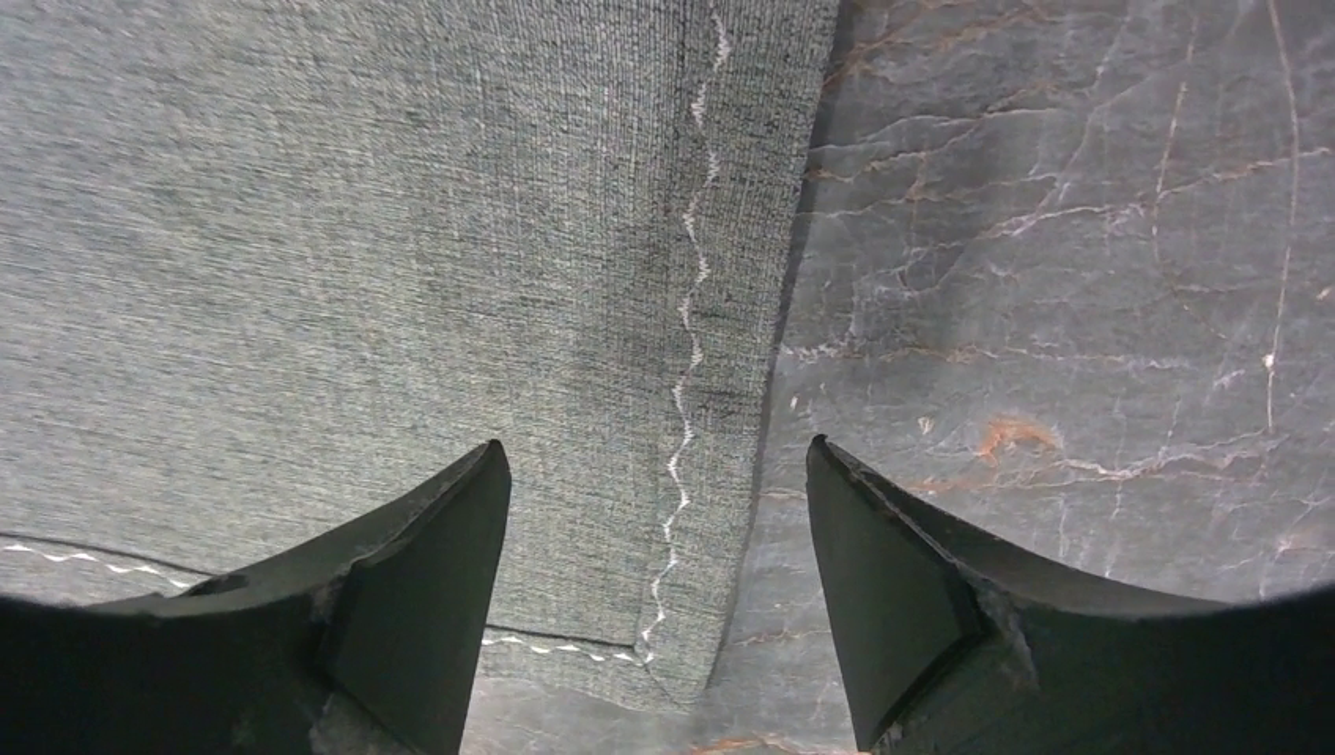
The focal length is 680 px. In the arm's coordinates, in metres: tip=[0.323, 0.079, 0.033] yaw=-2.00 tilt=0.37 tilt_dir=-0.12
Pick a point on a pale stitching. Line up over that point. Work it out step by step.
Pale stitching: pixel (81, 554)
Where the gripper would land: (670, 391)
Error right in the picture: about -0.205 m
Error up in the picture: about -0.079 m
Picture right, in the arm's axes = (cos(yaw), sin(yaw)) = (cos(-2.00), sin(-2.00)) = (-0.416, -0.909)
Picture up, in the arm's axes = (-sin(yaw), cos(yaw)) = (0.909, -0.416)
Move = error right * picture right + error up * picture up = -0.205 * (-0.416, -0.909) + (-0.079) * (0.909, -0.416) = (0.013, 0.219) m
New position = tip + move = (0.323, 0.079) + (0.013, 0.219) = (0.336, 0.298) m
Length of the move = sqrt(0.013^2 + 0.219^2) = 0.219 m
Already lined up (within 0.02 m)? 0.219 >= 0.02, so no
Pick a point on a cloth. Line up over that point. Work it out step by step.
Cloth: pixel (395, 224)
Where the gripper would land: (670, 391)
Error right in the picture: about -0.064 m
Error up in the picture: about 0.042 m
Picture right, in the arm's axes = (cos(yaw), sin(yaw)) = (cos(-2.00), sin(-2.00)) = (-0.416, -0.909)
Picture up, in the arm's axes = (-sin(yaw), cos(yaw)) = (0.909, -0.416)
Move = error right * picture right + error up * picture up = -0.064 * (-0.416, -0.909) + 0.042 * (0.909, -0.416) = (0.065, 0.041) m
New position = tip + move = (0.323, 0.079) + (0.065, 0.041) = (0.388, 0.120) m
Length of the move = sqrt(0.065^2 + 0.041^2) = 0.077 m
Already lined up (within 0.02 m)? 0.077 >= 0.02, so no
